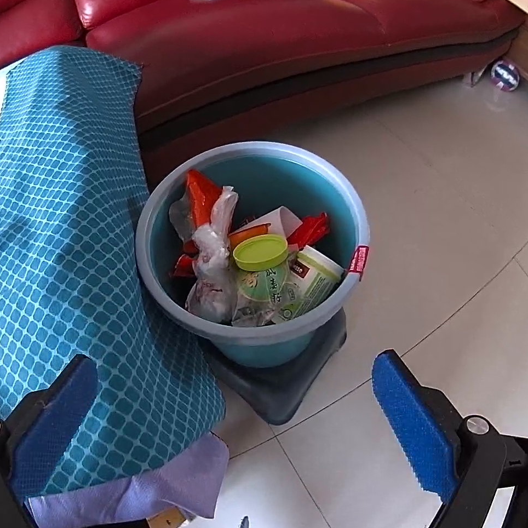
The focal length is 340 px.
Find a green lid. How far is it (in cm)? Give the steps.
Location: (260, 251)
Opposite edges: (233, 259), (287, 247)
Size in pixels = sqrt((287 - 233)^2 + (259 - 247)^2) = 55 px
Physical size ≈ 5.6 cm
Depth = focal length * physical size / size in pixels = 340 * 5.6 / 55 = 34.6 cm
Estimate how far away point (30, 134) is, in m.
0.34
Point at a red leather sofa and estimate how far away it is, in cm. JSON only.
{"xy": [294, 29], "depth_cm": 63.4}
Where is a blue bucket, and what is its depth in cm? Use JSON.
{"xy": [328, 194], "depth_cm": 36.9}
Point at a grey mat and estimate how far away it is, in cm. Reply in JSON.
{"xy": [283, 385], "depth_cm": 53.6}
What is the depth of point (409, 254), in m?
0.76
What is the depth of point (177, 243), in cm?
39.7
